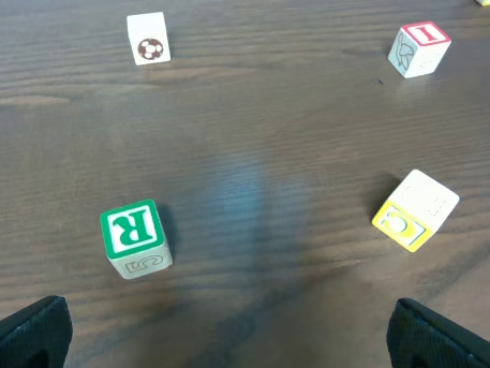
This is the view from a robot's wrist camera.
How wide is the yellow-sided block at (406, 230) where the fingers would close on it? No need to be exact. Tell me briefly. Close to 3 cm.
Grasp planning: width of the cube at (422, 41)? No need to be exact. Tell me briefly. Somewhere near 4 cm.
How far is the cube at (422, 41) from the yellow-sided block at (406, 230)? No need to be exact. Tell me briefly. Approximately 17 cm.
